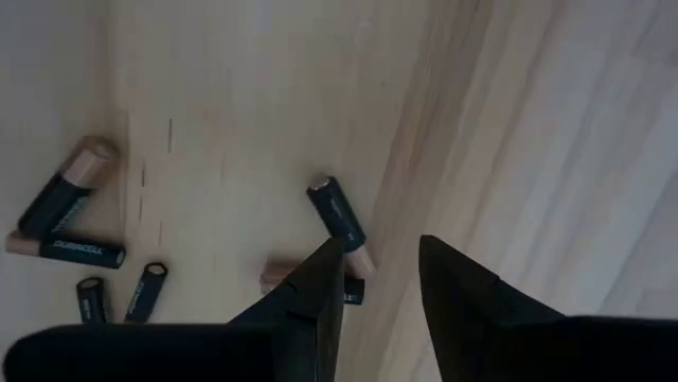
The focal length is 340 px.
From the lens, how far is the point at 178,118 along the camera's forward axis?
0.460 ft

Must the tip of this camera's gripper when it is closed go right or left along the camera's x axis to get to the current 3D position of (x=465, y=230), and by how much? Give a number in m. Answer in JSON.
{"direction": "right", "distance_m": 0.051}

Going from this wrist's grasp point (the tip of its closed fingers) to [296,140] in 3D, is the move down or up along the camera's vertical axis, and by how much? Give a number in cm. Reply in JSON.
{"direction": "up", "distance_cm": 4.1}

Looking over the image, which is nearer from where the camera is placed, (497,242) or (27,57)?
(27,57)

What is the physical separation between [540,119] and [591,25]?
41 mm

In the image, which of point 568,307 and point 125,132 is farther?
point 568,307

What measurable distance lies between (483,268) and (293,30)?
0.358 feet

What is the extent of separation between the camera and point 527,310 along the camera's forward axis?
6.1 cm

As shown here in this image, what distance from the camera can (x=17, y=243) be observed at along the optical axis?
0.141 m

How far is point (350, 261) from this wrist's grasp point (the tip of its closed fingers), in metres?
0.059

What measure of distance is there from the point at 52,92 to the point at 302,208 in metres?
0.109

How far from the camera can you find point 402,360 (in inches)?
7.78

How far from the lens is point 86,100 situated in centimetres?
13.5

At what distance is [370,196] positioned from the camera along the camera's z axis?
160 millimetres

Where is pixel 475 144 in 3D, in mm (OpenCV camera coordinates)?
(60, -22, 156)

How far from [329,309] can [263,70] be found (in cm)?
10.1

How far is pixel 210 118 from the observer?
14.1 centimetres

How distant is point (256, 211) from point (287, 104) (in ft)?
0.165

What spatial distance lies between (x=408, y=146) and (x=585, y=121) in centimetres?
8.3

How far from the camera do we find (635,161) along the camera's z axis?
0.166 meters

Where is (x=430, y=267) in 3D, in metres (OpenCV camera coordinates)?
(0.023, 0.019, 0.088)

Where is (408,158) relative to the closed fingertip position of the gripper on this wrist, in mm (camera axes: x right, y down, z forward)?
(19, -34, 46)

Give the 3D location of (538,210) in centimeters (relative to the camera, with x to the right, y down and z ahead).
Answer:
(9.8, 0.9, 17.1)

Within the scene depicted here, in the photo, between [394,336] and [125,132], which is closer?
[125,132]

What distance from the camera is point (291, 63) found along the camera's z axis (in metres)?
0.137

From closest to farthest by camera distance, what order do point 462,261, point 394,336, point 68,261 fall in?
point 462,261
point 68,261
point 394,336

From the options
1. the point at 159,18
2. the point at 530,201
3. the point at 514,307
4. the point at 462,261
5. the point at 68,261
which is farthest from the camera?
the point at 530,201
